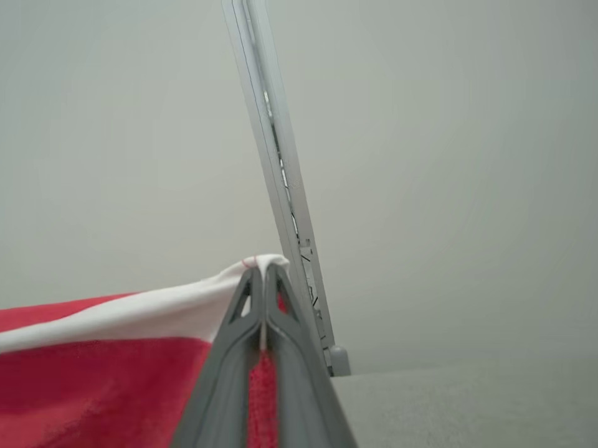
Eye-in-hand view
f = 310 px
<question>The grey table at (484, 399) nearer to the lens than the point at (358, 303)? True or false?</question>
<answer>true</answer>
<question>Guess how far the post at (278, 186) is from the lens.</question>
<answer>58.3 cm</answer>
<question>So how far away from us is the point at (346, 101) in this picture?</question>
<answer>54.2 cm</answer>
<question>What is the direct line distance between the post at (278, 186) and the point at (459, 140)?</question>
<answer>31.1 cm</answer>
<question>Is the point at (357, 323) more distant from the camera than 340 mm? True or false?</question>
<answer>true</answer>
